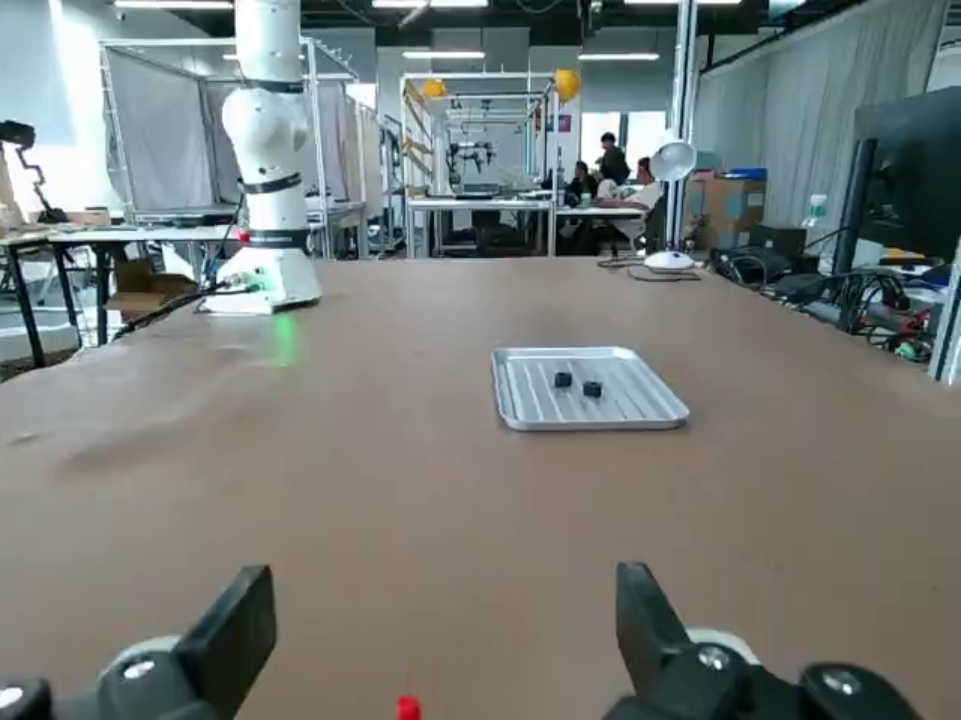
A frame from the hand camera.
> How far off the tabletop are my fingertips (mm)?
150 mm
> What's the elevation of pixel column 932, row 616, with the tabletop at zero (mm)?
0 mm
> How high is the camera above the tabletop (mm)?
250 mm
